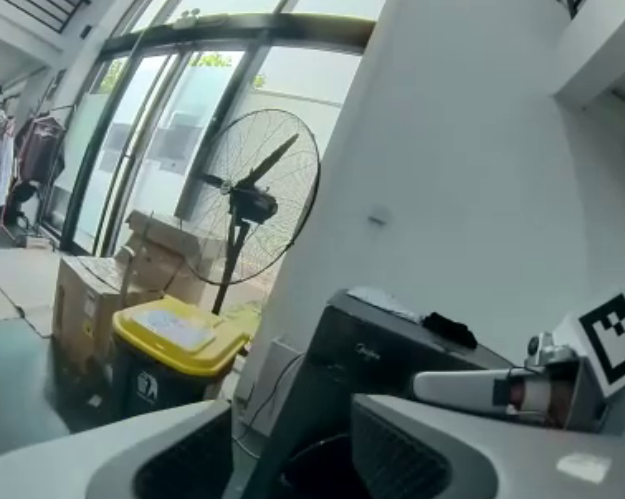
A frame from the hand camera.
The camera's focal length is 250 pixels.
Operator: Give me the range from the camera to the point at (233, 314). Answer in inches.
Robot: That's 59.2 inches.
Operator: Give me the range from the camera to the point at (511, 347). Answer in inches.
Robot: That's 41.1 inches.
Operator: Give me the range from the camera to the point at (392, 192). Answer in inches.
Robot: That's 48.4 inches.
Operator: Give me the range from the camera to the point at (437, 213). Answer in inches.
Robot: That's 46.4 inches.
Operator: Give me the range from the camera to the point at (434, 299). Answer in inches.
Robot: That's 45.1 inches.
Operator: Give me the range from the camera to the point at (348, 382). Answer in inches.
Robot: That's 16.8 inches.
